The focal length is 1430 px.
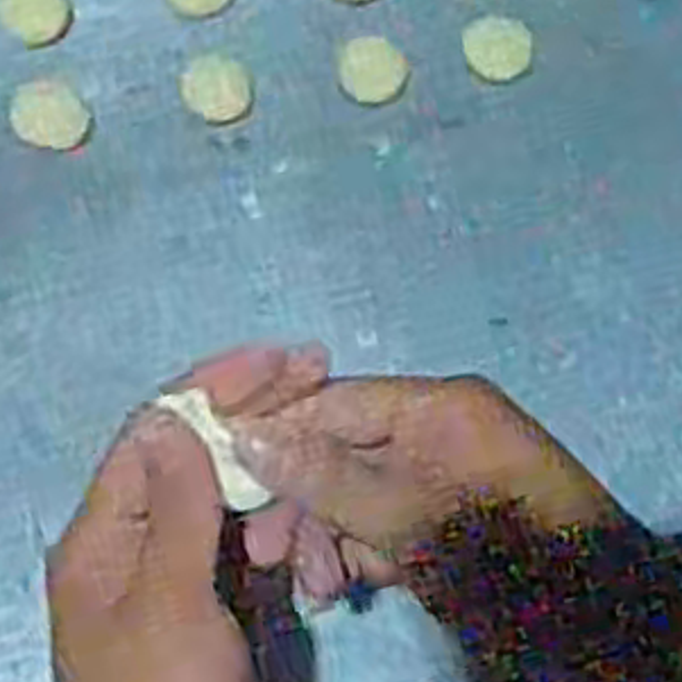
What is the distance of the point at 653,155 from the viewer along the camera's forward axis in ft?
2.293

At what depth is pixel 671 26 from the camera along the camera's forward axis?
0.721 metres

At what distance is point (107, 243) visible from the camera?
681 mm

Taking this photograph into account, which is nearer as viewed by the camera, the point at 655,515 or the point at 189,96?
the point at 655,515

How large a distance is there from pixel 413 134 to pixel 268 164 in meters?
0.072

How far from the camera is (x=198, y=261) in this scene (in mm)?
678

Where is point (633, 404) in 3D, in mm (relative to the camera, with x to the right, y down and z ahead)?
(135, 29, 657)

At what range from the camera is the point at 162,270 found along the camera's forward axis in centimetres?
67.7

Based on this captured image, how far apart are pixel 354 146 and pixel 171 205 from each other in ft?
0.302

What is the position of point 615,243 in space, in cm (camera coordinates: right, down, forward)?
(13.1, -4.6, 68.4)

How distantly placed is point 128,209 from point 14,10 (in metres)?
0.116

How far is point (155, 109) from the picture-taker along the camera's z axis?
70.2cm

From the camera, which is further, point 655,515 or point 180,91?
point 180,91

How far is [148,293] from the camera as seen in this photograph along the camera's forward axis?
673 millimetres

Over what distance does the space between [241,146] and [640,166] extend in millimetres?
193

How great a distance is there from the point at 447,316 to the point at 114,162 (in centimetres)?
17.5

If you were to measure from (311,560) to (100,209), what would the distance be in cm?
30.6

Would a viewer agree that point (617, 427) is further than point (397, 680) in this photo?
Yes

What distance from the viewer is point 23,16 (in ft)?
2.338

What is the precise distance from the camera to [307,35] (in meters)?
0.710

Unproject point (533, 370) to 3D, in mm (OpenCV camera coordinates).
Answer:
(89, 14, 661)
